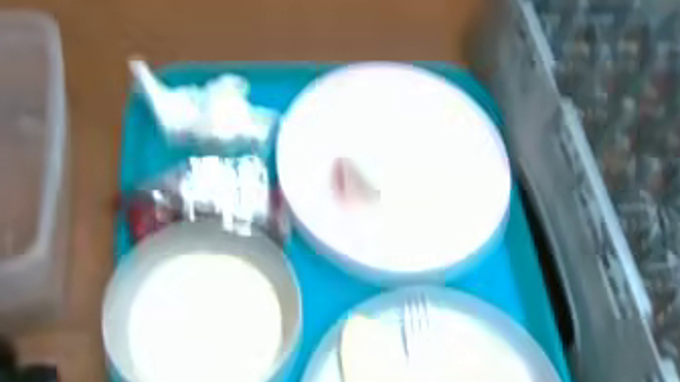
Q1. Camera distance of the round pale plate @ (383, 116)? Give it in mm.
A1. 551 millimeters

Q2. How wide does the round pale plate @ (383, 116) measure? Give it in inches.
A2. 7.3 inches

